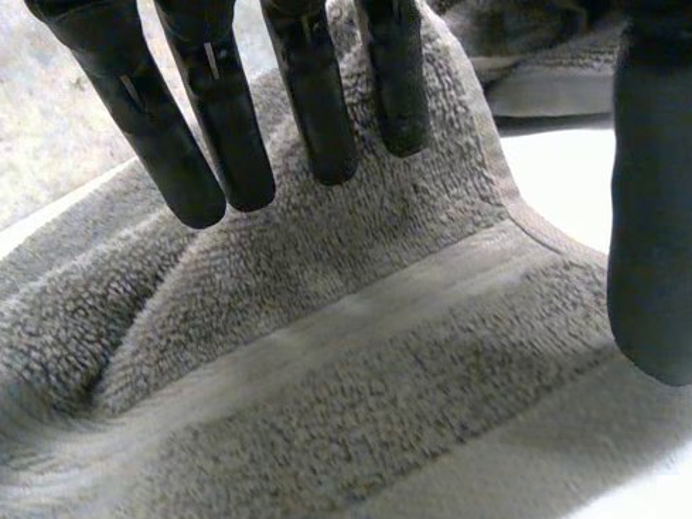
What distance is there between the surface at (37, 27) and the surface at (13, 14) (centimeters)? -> 2.5 centimetres
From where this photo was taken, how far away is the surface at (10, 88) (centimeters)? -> 65.5 centimetres
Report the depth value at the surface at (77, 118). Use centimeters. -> 70.8 centimetres
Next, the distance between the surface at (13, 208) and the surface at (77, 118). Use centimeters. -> 13.6 centimetres
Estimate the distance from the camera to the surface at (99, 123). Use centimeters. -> 72.8 centimetres
